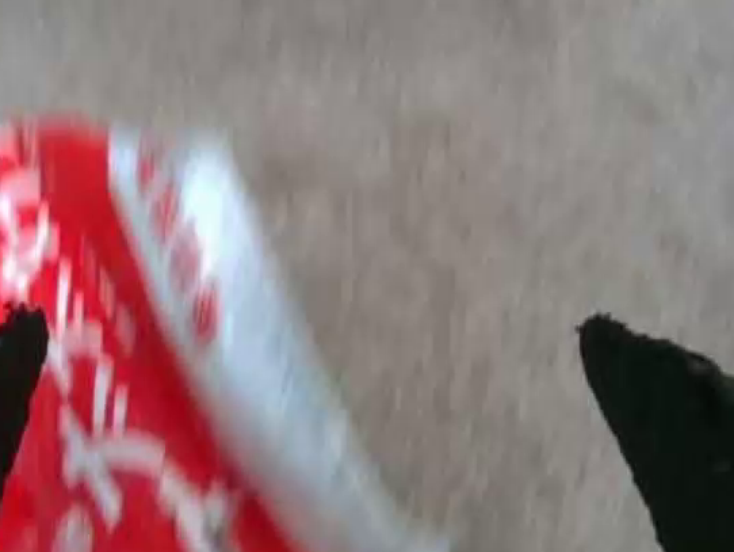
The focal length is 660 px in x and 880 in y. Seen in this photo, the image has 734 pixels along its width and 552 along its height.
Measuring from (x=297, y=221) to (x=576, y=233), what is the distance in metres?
0.102

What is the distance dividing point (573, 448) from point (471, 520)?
41 millimetres

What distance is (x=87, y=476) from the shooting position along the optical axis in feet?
0.411

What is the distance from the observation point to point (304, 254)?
0.644 ft

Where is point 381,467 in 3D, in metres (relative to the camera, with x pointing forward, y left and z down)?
(0.175, -0.003, 0.038)

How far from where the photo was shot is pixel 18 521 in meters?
0.120

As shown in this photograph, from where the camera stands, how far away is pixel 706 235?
26.9 cm

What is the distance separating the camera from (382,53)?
25.0cm

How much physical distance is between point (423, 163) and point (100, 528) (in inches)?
5.72

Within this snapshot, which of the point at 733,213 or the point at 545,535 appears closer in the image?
the point at 545,535

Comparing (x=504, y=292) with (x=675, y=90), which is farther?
(x=675, y=90)

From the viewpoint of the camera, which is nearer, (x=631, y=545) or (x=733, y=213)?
(x=631, y=545)

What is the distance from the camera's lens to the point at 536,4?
29.9 centimetres

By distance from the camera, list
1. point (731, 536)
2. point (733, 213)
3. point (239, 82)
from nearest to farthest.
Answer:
point (731, 536), point (239, 82), point (733, 213)

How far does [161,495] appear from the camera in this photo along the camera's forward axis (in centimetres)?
12.6

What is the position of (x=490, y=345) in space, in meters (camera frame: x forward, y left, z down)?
(0.208, -0.036, 0.016)

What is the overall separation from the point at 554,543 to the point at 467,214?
84mm

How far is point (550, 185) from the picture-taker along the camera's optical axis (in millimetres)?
251

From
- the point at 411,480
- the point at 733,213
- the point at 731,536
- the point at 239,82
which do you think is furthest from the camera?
the point at 733,213

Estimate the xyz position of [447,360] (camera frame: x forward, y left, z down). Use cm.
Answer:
(19.9, -2.3, 1.9)

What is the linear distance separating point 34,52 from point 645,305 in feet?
0.687

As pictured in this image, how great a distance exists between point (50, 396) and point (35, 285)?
1.9cm

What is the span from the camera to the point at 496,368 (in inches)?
8.04
